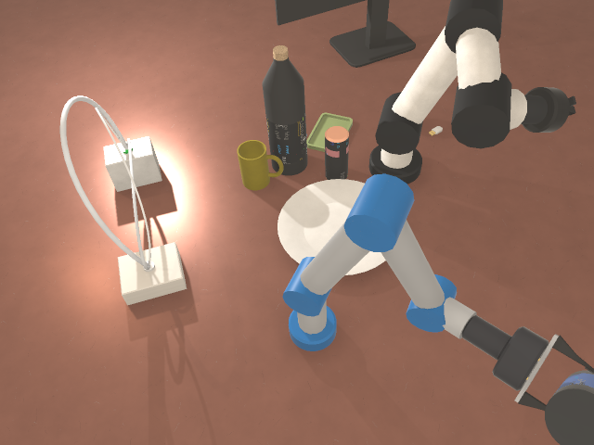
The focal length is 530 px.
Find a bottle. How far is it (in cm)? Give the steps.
Position in the image: (286, 113)
Endpoints: (265, 111), (304, 109)
Span in the image = sqrt((304 - 265)**2 + (111 - 109)**2) = 39 px
Actual span ~ 8.3 cm
Distance = focal length * actual span / span in the image = 530 * 8.3 / 39 = 112.8 cm
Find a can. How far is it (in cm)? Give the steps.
Position in the image: (336, 153)
Endpoints: (336, 126), (336, 178)
Span in the image = 178 - 126 = 52 px
Actual span ~ 12.3 cm
Distance = focal length * actual span / span in the image = 530 * 12.3 / 52 = 125.4 cm
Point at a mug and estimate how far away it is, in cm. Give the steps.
Position in the image: (257, 167)
Endpoints: (256, 140), (265, 186)
Span in the image = sqrt((265 - 256)**2 + (186 - 140)**2) = 47 px
Actual span ~ 10.8 cm
Distance = focal length * actual span / span in the image = 530 * 10.8 / 47 = 121.8 cm
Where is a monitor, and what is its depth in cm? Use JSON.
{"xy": [355, 40], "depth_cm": 159.7}
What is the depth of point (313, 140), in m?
1.331
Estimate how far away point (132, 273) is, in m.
1.049
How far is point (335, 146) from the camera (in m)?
1.143
